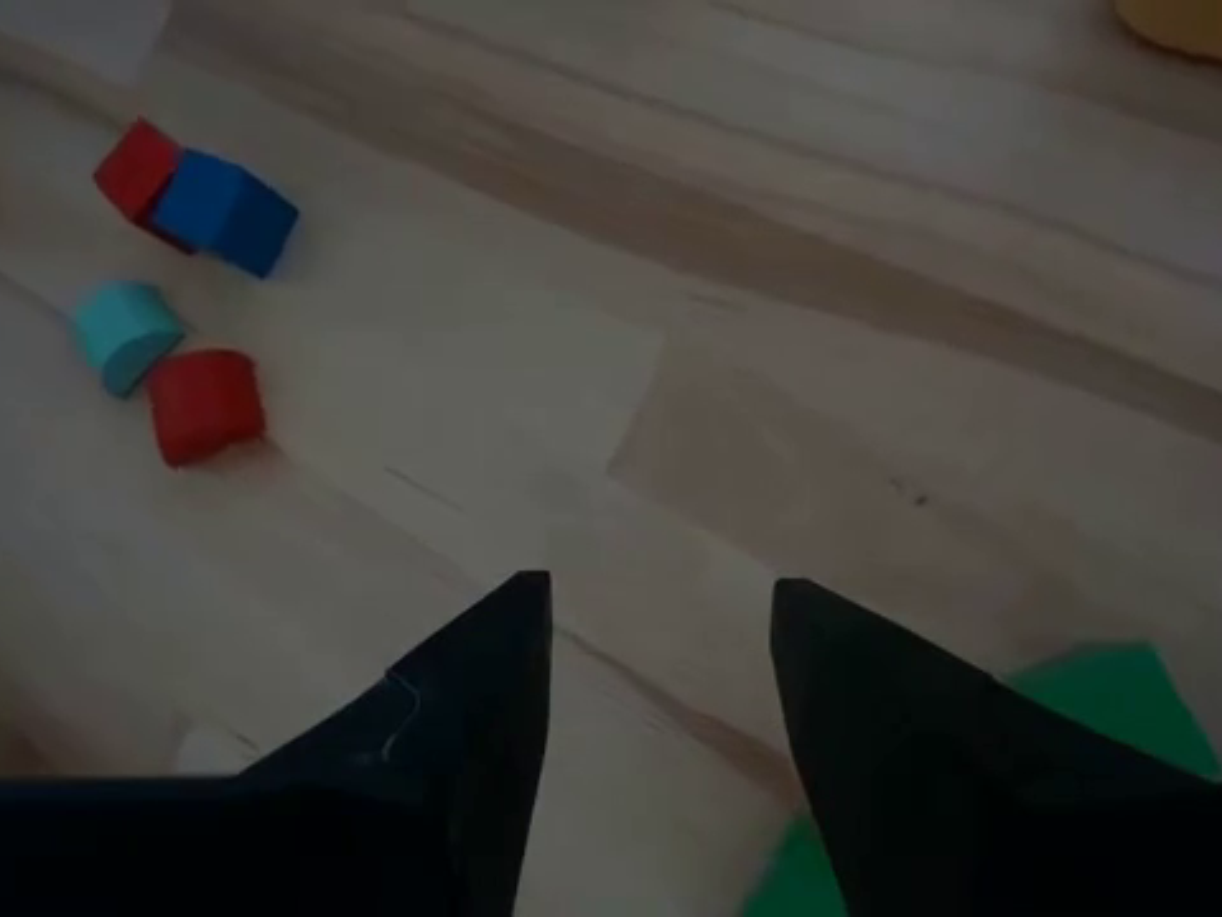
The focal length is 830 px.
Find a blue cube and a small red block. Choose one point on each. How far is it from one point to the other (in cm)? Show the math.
Blue cube: at (225, 215), depth ≈ 28.0 cm
Small red block: at (204, 380), depth ≈ 28.3 cm
Difference in the image plane ≈ 5.6 cm
Depth difference = 28.3 - 28.0 = 0.3 cm
Total distance = √(difference in the image plane² + depth difference²) = √(5.6² + 0.3²) = 5.6 cm
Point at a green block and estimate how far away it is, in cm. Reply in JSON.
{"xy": [1103, 686], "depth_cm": 18.0}
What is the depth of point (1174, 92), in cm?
22.8
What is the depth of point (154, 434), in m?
0.307
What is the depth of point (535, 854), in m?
0.238
